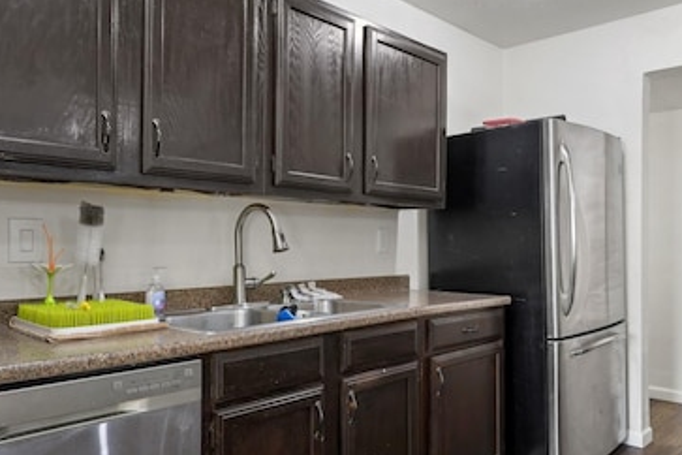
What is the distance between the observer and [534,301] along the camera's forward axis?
8.48 ft

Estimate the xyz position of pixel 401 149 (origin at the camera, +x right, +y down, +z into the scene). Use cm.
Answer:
(27, -34, 256)

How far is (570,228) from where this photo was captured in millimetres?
2593

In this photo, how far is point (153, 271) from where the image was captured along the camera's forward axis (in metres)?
2.15

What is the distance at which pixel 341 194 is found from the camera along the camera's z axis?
2.32m

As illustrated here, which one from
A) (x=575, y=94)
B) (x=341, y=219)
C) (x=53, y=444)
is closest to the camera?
(x=53, y=444)

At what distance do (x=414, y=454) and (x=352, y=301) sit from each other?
686 millimetres

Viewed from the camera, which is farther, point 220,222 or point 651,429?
point 651,429

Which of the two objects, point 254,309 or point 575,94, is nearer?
point 254,309

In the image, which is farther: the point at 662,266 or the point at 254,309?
the point at 662,266

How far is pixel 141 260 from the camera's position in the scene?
213 centimetres

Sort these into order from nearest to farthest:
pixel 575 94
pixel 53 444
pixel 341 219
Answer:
pixel 53 444 < pixel 341 219 < pixel 575 94

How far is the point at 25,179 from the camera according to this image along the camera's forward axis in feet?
5.42

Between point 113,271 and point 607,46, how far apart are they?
2858 millimetres

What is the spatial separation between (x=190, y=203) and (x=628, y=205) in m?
2.34

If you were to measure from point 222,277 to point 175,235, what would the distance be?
25 centimetres

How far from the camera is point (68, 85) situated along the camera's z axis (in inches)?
65.1

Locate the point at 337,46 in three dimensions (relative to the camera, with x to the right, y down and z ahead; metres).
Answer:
(-0.01, -0.70, 2.31)

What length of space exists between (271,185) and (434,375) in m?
0.96

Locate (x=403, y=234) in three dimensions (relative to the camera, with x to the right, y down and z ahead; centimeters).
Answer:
(34, 4, 306)

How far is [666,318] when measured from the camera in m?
3.95

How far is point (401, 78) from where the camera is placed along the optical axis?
257 cm

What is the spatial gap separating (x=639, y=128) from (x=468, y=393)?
5.94ft
